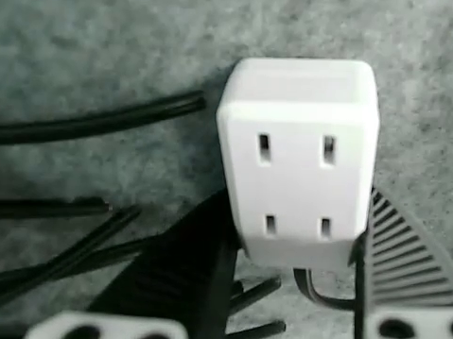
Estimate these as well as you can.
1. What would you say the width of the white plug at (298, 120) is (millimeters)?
Maybe 32 mm.
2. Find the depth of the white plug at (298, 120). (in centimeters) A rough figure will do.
8 cm, roughly.
